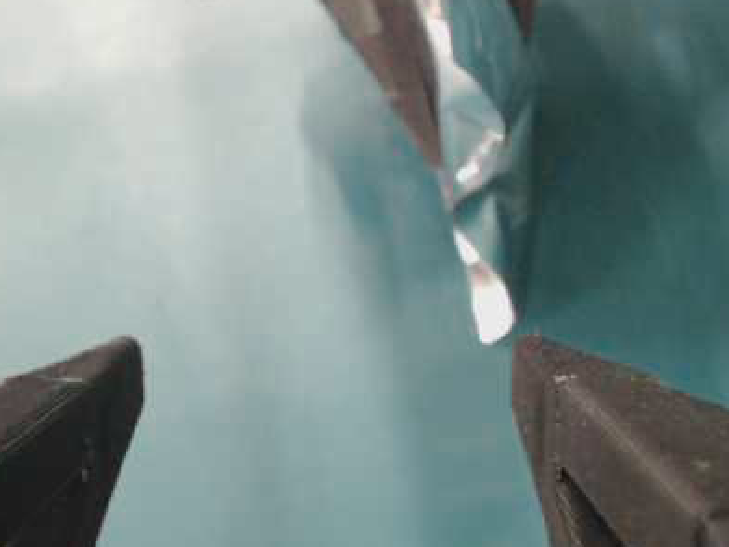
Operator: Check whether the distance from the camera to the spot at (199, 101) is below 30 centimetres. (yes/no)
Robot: No.
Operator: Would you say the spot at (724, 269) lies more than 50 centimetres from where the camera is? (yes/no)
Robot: No.
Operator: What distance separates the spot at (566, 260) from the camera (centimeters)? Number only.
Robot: 40.7
